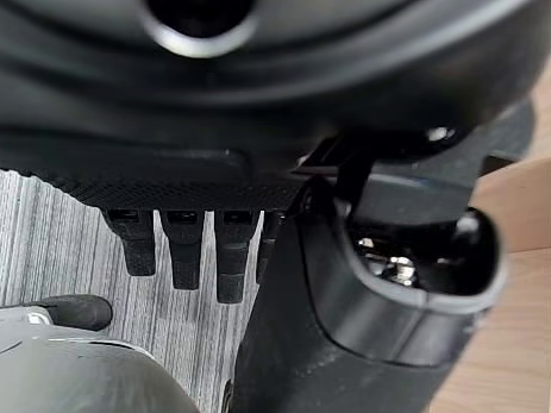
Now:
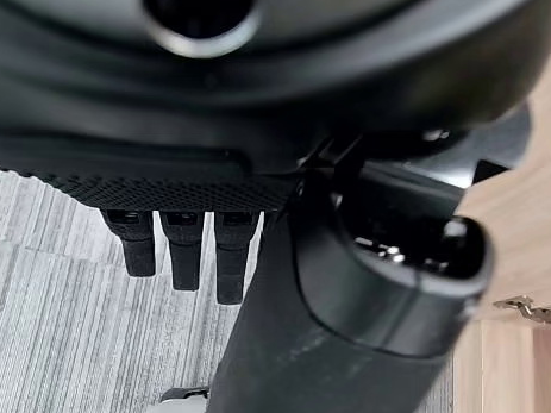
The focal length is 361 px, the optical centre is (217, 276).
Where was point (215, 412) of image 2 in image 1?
on the gripper
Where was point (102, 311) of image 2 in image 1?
out of view
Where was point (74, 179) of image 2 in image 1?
on the gripper
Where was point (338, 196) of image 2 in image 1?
on the gripper
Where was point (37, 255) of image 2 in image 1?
out of view
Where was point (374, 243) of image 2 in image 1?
on the gripper
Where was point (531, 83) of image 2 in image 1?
on the gripper
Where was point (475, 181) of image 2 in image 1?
on the gripper
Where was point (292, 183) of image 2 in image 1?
on the gripper
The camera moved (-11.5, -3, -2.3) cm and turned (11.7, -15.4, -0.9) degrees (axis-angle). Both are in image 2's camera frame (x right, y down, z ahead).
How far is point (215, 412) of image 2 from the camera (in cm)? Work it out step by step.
In image 1: it moves with the camera, so can't triangulate
Estimated depth: about 7.8 cm
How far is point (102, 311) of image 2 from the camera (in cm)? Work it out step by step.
In image 1: out of view, so can't triangulate
Estimated depth: about 64.3 cm
